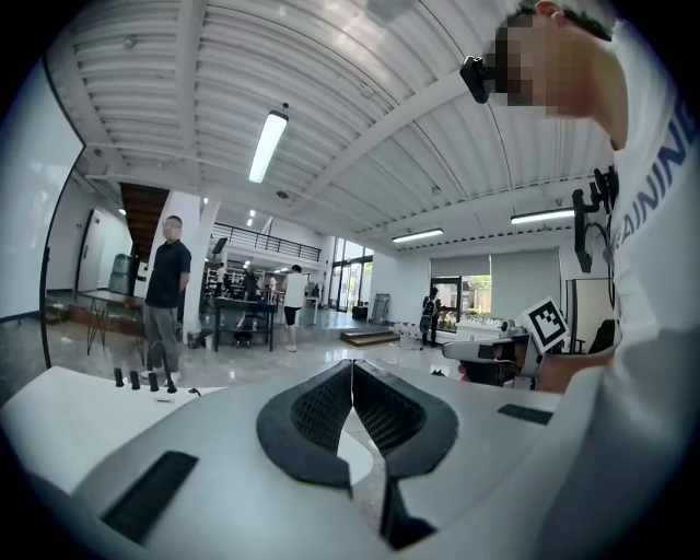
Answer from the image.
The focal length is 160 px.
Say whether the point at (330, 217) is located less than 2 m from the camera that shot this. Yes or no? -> no
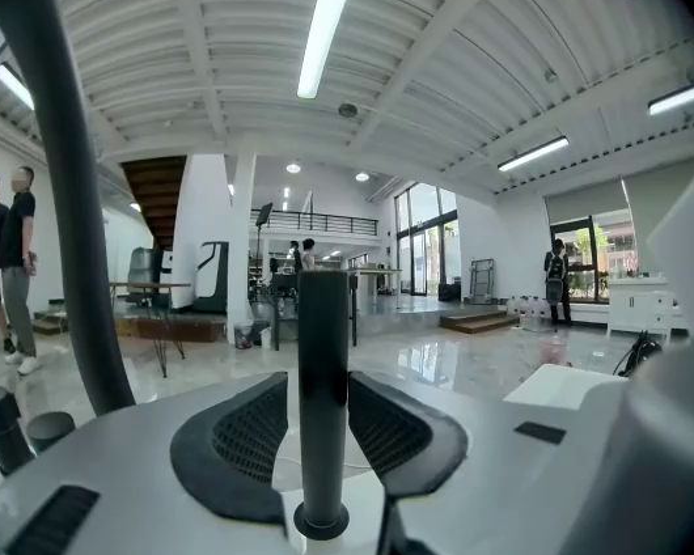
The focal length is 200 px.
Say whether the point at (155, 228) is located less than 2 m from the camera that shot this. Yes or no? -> no
